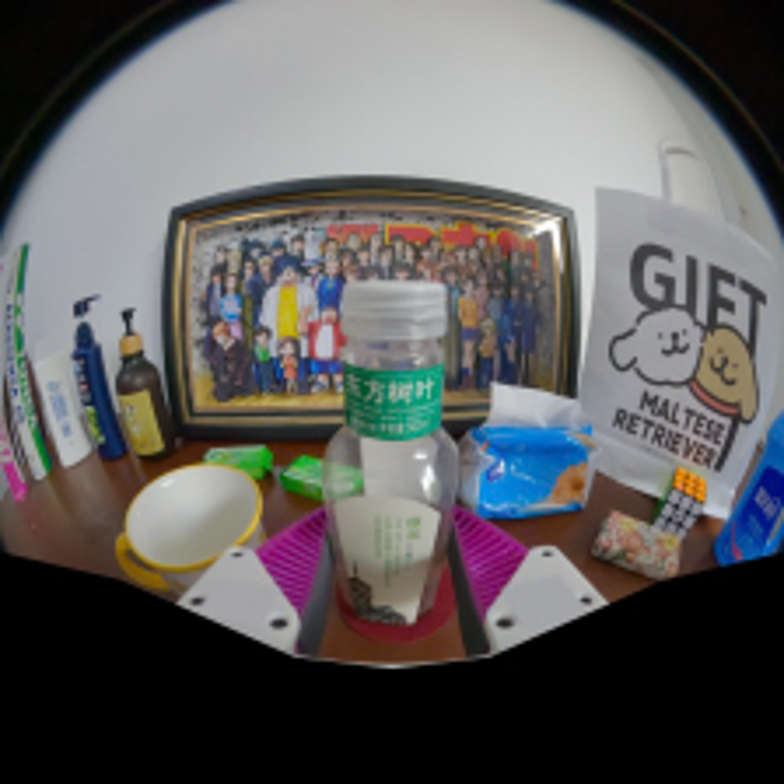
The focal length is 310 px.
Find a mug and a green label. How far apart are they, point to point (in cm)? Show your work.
Mug: pixel (187, 519), depth ~ 17.0 cm
Green label: pixel (379, 404), depth ~ 10.1 cm
Difference across the image ~ 17.2 cm
Depth difference = 17.0 - 10.1 = 6.9 cm
Total distance = sqrt(difference across the image**2 + depth difference**2) = sqrt(17.2**2 + 6.9**2) = 18.5 cm
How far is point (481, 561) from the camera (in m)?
0.09
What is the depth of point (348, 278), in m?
0.36
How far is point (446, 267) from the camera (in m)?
0.37
